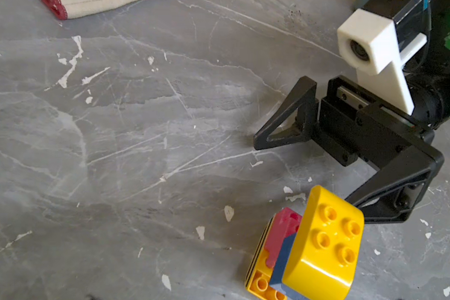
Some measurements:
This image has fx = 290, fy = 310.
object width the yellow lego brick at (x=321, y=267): 36 millimeters
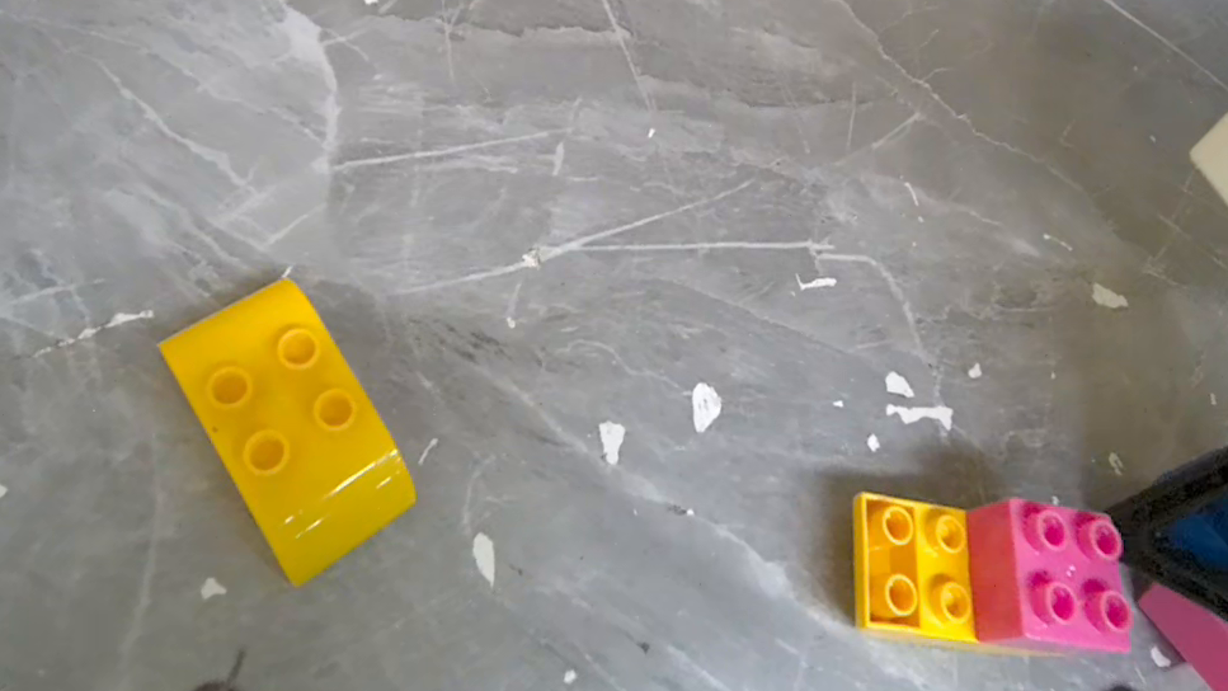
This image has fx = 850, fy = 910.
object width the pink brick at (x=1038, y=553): 36 millimeters
